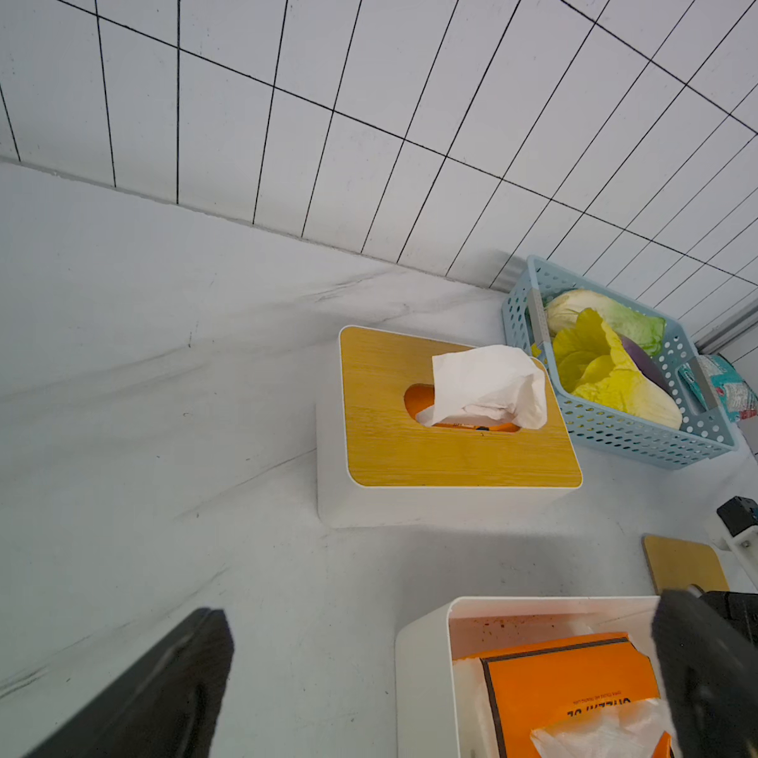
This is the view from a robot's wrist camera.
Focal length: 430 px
- the pack at <564, 683> alignment move from the tool axis: 9.6 centimeters to the right, then 20.4 centimeters down
- the box at <424, 683> alignment move from the tool axis: 0.4 centimeters to the right, then 19.3 centimeters down
- jaw tips to the pack at <564, 683> forward along the gripper's axis: 10.4 centimeters
